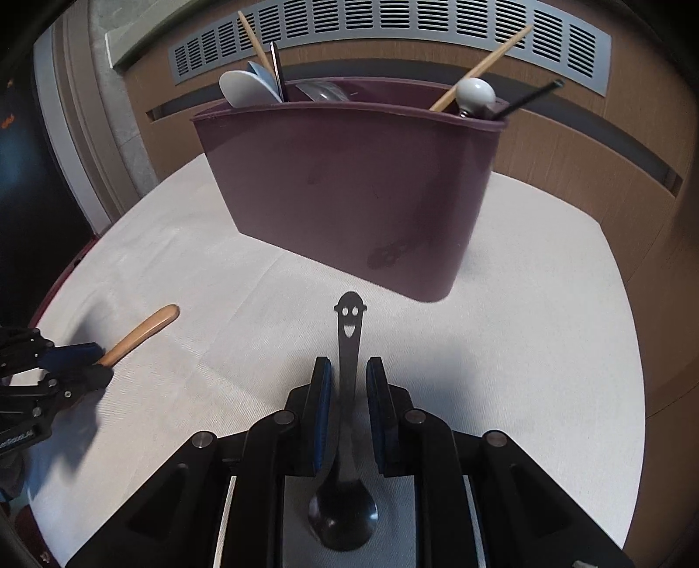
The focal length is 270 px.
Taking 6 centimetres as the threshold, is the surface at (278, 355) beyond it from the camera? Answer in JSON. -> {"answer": true}
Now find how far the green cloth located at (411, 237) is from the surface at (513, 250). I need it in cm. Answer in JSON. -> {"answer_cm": null}
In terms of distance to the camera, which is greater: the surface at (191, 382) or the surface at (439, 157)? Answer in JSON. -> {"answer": "surface at (191, 382)"}
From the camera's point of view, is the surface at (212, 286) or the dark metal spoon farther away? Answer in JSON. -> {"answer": "surface at (212, 286)"}
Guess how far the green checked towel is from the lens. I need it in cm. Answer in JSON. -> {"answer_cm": null}
